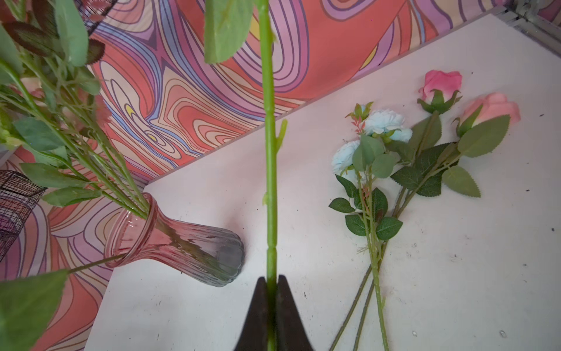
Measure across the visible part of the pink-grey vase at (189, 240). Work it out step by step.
Actual span ≈ 22.1 cm
Opposite edges: (114, 227), (244, 250)
Apparent span = √((244 − 114)² + (250 − 227)²) = 132 px
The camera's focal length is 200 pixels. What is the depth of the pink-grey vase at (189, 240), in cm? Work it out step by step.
Distance = focal length × actual span ÷ apparent span = 200 × 22.1 ÷ 132 = 33.5 cm
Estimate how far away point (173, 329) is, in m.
0.42
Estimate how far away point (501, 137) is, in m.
0.25
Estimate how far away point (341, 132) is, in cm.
42.3
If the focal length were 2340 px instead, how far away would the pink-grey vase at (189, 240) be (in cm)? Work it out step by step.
Distance = focal length × actual span ÷ apparent span = 2340 × 22.1 ÷ 132 = 391.8 cm
